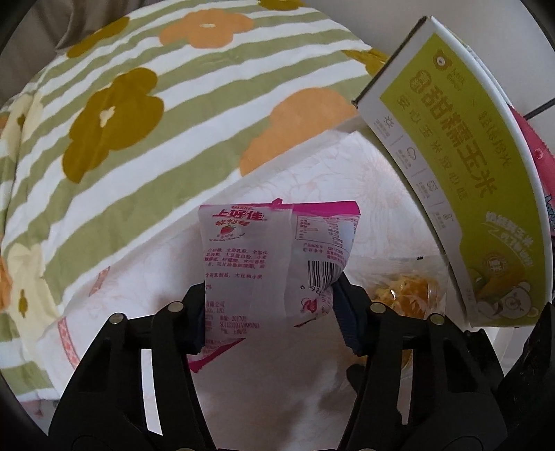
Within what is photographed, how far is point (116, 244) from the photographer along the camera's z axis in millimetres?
245

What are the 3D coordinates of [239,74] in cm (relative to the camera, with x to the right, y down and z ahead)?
(-8.7, -31.2, 40.3)

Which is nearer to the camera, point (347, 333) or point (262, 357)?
point (347, 333)

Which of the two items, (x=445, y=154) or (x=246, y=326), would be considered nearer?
(x=246, y=326)

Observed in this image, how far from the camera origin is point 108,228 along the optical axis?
248mm

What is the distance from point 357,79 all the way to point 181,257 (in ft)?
1.717

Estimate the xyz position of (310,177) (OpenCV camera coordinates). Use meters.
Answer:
(0.025, -0.028, 0.163)

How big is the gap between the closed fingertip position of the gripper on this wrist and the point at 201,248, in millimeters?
51

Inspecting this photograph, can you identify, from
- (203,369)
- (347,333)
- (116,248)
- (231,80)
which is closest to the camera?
(347,333)

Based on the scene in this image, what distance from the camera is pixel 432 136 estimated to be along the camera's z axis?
0.409ft

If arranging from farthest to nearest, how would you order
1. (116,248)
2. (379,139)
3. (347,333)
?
(116,248) → (379,139) → (347,333)

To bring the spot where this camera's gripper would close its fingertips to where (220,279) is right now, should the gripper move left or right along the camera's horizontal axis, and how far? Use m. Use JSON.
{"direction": "left", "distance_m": 0.024}

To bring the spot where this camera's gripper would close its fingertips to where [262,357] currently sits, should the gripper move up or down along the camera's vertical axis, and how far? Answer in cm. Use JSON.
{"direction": "down", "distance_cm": 6.0}

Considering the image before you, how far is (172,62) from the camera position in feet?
1.229

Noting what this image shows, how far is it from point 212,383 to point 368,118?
0.816ft

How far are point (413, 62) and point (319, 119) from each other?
0.275 m

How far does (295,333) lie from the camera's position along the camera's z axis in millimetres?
126

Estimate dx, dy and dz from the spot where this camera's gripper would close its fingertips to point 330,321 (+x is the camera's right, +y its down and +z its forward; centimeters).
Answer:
(3.6, 4.1, 0.2)

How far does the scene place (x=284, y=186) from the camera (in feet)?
0.518

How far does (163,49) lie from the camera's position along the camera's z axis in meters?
0.378

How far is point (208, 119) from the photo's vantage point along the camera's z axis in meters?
0.354

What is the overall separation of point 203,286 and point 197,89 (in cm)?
42.4

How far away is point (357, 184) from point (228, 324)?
14.2 cm

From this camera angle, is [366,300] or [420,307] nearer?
[366,300]

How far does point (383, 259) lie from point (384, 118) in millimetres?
120

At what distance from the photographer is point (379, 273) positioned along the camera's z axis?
5.82 inches

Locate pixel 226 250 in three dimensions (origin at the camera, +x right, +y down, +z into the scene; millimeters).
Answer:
(-23, 17, 91)
